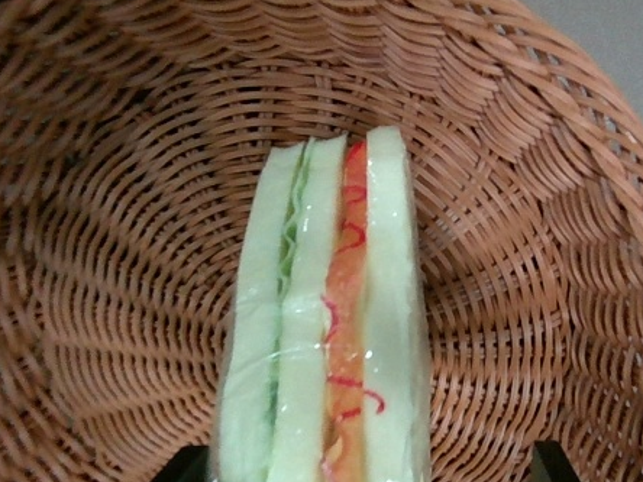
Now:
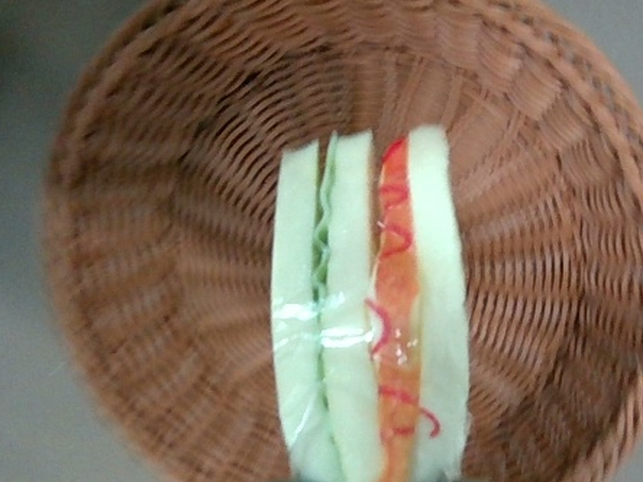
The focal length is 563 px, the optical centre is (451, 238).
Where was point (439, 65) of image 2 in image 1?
[387, 89]
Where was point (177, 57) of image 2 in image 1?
[20, 69]
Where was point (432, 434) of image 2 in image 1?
moved
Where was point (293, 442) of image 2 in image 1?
moved
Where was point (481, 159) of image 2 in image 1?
[441, 208]
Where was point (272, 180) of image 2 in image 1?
[170, 231]
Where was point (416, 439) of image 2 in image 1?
moved
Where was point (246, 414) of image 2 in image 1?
out of view
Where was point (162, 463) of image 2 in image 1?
out of view
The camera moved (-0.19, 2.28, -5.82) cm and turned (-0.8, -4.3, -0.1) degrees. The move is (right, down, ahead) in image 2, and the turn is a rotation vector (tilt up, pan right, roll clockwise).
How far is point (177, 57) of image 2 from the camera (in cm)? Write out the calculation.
Match in image 1: (20, 69)
Lens distortion: small
With the camera's turn undone = (20, 69) rotated by (0.8, 4.3, 0.1) degrees = (82, 69)
Parallax in x = 82 - 177 = -95 px
Pixels from centre = 82 - 451 = -369 px
Depth = (focal length · move right - pixels from centre · move ahead) / parallax = (563 · (-0.19) - (-369) · (-5.82)) / (-95) = (-106.97 - 2147.58) / (-95) = -2254.55 / (-95) = 23.7 cm
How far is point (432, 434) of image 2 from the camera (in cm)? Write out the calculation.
Match in image 1: it moved, so can't triangulate
Depth by eye ≈ 12.9 cm
